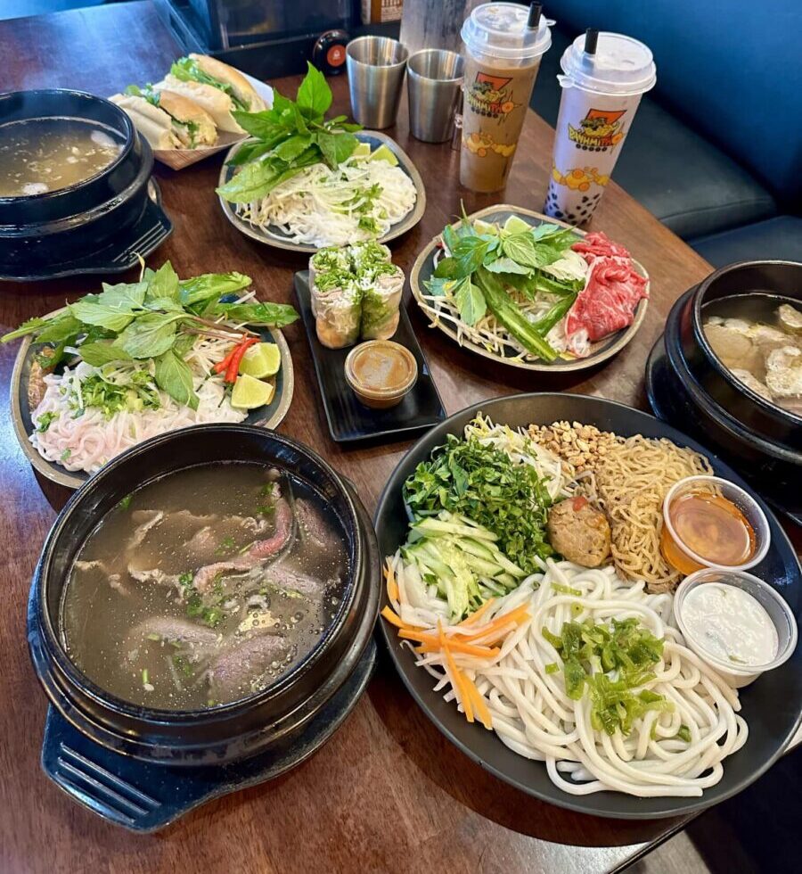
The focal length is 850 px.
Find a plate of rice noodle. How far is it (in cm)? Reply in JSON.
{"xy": [147, 368], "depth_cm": 62.5}
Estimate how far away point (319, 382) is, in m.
0.68
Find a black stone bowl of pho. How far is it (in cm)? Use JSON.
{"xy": [204, 596], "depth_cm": 50.5}
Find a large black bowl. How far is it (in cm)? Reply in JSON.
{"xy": [249, 711], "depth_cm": 42.6}
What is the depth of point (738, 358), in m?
0.68
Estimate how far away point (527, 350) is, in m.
0.71
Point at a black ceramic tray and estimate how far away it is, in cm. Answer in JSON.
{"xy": [178, 787], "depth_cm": 45.6}
